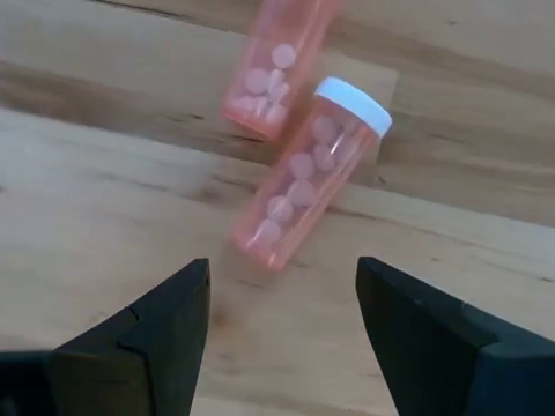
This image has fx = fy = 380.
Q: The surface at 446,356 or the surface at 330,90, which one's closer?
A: surface at 446,356
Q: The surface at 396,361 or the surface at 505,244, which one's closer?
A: surface at 396,361
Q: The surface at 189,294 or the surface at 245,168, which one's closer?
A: surface at 189,294
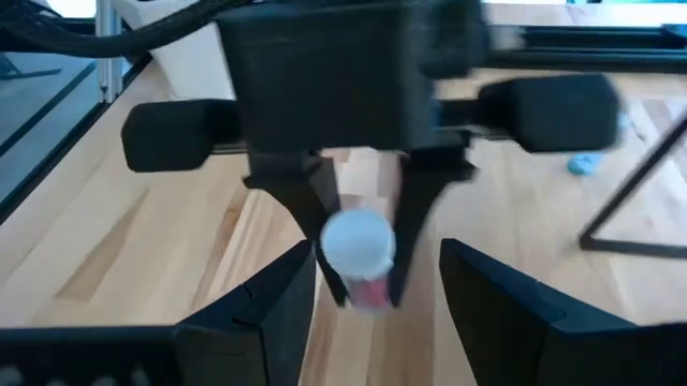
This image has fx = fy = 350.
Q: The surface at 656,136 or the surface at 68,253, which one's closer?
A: surface at 68,253
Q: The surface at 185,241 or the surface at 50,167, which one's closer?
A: surface at 185,241
